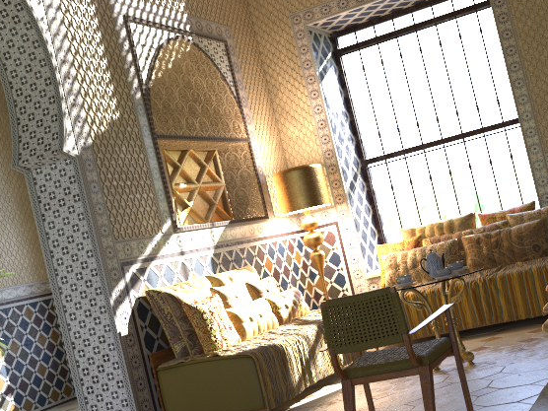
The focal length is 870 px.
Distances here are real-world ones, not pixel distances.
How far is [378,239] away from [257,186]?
252 centimetres

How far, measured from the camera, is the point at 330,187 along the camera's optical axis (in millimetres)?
13407

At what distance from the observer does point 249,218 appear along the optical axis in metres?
12.2

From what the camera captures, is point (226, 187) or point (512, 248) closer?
point (512, 248)

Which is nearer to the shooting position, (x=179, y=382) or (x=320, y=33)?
(x=179, y=382)

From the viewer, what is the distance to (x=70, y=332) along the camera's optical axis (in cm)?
940

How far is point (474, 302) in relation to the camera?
11.1 meters

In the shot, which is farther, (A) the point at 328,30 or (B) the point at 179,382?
(A) the point at 328,30

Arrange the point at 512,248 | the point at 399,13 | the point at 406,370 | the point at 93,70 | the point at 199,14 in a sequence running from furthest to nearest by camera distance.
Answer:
1. the point at 399,13
2. the point at 199,14
3. the point at 512,248
4. the point at 93,70
5. the point at 406,370

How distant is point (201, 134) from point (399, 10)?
423cm

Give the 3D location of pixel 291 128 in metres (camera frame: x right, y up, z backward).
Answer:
(0.27, 1.20, -13.66)

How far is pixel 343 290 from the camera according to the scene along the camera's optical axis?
13.4 meters

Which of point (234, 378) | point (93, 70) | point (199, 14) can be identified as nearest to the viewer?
point (234, 378)

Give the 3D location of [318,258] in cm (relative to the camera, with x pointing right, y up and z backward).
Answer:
(65, -77, -1261)

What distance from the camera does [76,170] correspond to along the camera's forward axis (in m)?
9.23

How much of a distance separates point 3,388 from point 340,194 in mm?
6295

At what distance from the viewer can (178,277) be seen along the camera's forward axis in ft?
34.0

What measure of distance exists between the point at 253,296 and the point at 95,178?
8.52 ft

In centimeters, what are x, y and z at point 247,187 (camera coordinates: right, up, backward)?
(-37, 25, -1259)

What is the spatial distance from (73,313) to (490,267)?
5507mm

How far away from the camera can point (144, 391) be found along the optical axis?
930 cm

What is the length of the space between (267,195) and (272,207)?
0.20 m

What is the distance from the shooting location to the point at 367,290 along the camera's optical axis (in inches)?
520
